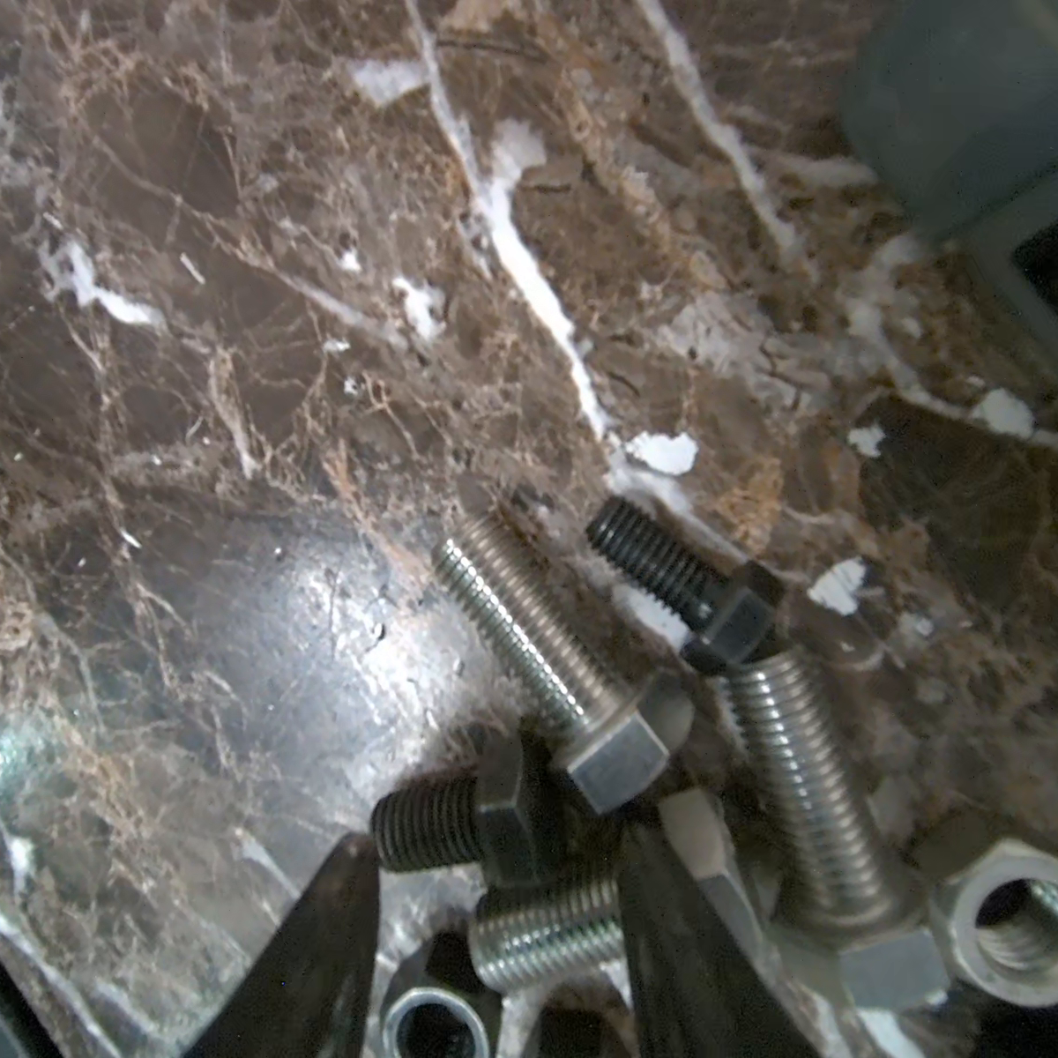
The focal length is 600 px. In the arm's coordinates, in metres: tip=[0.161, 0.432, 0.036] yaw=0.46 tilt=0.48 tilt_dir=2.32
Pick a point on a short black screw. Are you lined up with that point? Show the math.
Short black screw: pixel (458, 825)
Where the gripper would land: (498, 844)
Gap right in the picture ≈ -0.008 m
Gap up in the picture ≈ 0.000 m
Picture right, in the arm's axes = (cos(yaw), sin(yaw)) = (cos(0.46), sin(0.46)) = (0.896, 0.444)
Picture up, in the arm's axes = (-sin(yaw), cos(yaw)) = (-0.444, 0.896)
Move = gap right × picture right + gap up × picture up = -0.008 × (0.896, 0.444) + 0.000 × (-0.444, 0.896) = (-0.007, -0.004) m
Goal = tip + move = (0.161, 0.432) + (-0.007, -0.004) = (0.154, 0.428) m
Length of the move = √((-0.007)² + (-0.004)²) = 0.008 m
Lined up (within 0.02 m)? 0.008 < 0.02, so yes
